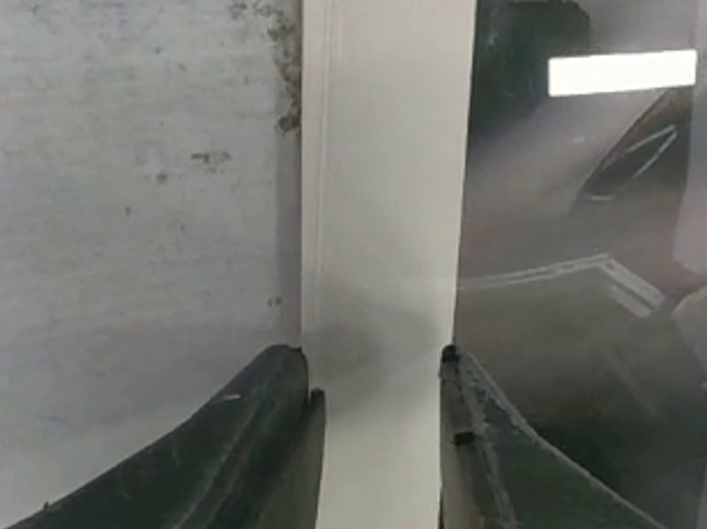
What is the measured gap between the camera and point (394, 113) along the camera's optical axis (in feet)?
0.48

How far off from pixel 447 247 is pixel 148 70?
0.178ft

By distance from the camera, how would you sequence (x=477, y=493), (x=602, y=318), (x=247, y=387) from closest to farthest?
1. (x=477, y=493)
2. (x=247, y=387)
3. (x=602, y=318)

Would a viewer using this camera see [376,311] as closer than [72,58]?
No

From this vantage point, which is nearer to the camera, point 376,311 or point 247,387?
point 247,387

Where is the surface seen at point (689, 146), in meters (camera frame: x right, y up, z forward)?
(0.057, 0.020, 0.164)

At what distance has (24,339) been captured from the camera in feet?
0.47

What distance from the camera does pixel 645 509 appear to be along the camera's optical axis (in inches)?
7.91

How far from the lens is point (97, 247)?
14.0cm

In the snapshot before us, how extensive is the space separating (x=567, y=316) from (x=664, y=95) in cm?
4.1

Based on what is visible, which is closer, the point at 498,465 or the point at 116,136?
the point at 498,465

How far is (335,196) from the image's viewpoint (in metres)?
0.15

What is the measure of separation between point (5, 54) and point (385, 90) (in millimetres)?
51

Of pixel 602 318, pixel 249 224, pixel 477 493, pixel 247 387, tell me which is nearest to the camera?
pixel 477 493

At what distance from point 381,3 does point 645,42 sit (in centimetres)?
4.4

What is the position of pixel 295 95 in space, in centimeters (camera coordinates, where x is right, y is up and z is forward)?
(-0.8, 2.4, 14.0)

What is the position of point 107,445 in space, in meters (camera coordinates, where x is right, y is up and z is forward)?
(-0.037, -0.027, 0.154)

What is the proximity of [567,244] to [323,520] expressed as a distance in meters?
0.06

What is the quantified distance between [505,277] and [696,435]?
6.3 centimetres

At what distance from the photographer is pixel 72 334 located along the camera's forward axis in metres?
0.14

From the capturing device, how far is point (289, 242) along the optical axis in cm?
14.9

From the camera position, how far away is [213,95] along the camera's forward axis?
0.14 metres

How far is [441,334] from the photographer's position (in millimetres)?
165
